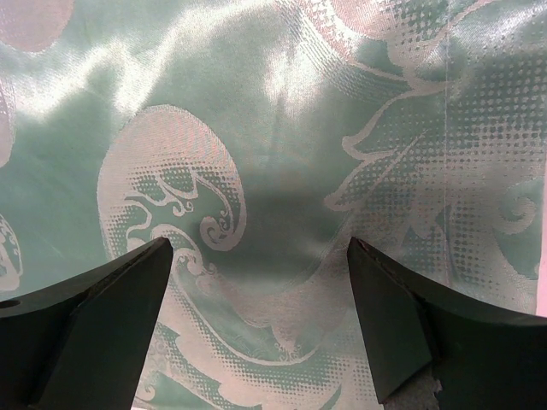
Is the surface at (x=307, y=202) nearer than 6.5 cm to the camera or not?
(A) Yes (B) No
B

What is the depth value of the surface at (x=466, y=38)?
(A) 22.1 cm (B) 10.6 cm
B

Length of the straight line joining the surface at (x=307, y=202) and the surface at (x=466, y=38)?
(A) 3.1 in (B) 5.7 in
A

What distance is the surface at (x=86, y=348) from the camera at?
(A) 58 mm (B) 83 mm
B

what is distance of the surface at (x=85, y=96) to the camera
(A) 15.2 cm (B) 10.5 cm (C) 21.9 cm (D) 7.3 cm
A

